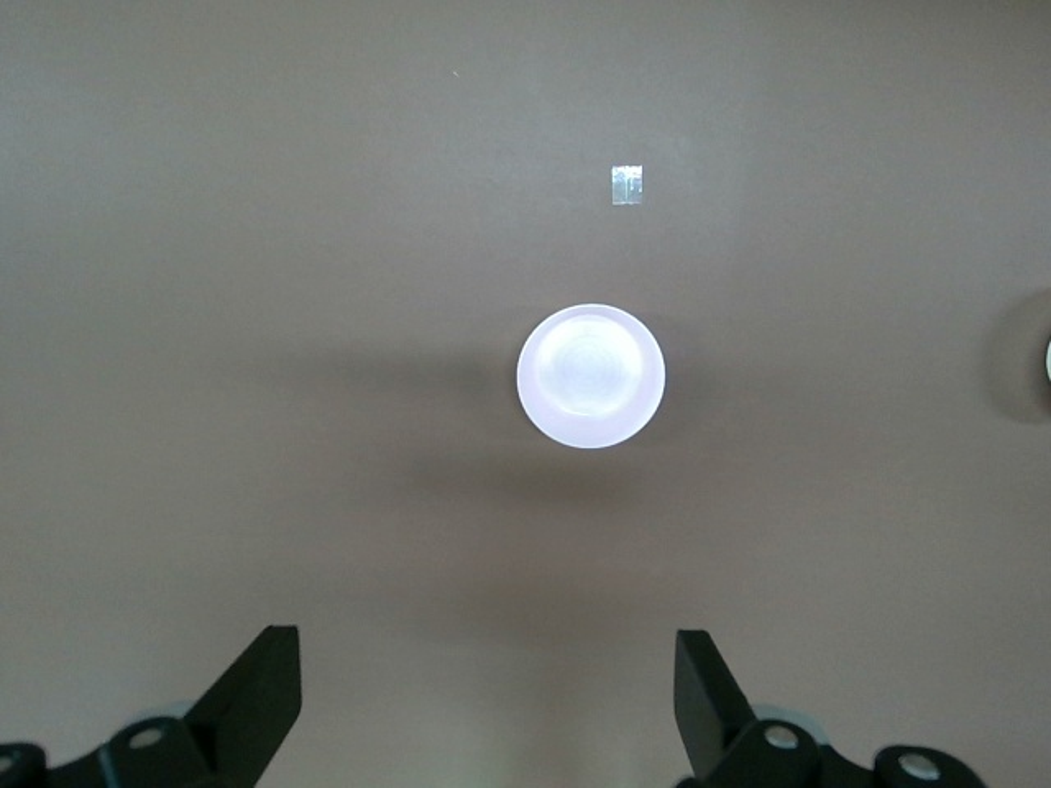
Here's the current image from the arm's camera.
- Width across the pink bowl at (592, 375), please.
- Around 12.7 centimetres across.
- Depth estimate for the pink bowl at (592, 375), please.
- The pink bowl at (592, 375) sits about 55.5 centimetres away.
